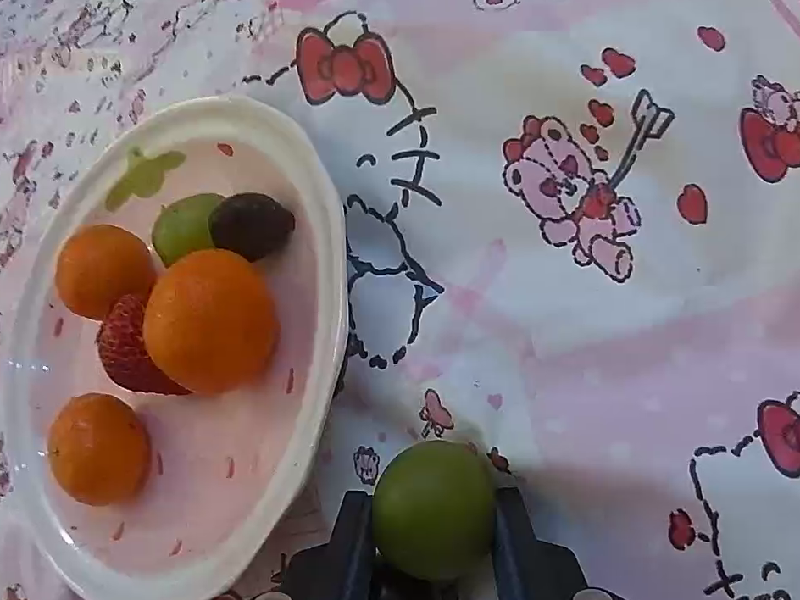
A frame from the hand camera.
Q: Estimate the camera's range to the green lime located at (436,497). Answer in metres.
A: 0.108 metres
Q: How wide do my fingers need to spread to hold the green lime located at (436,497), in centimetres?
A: 2.6 centimetres
